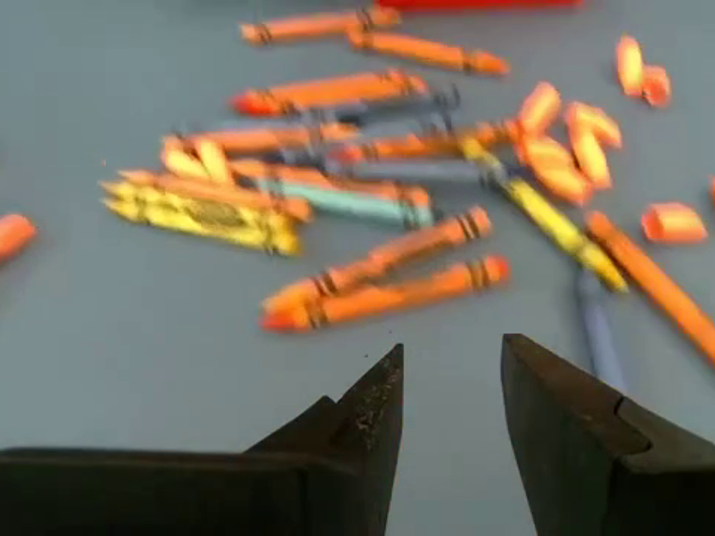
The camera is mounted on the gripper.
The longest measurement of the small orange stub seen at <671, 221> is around 0.023 metres.
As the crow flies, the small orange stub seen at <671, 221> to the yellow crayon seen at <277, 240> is 0.153 metres.
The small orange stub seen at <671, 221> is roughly 0.016 metres across.
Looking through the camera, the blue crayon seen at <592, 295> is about 0.169 metres away.
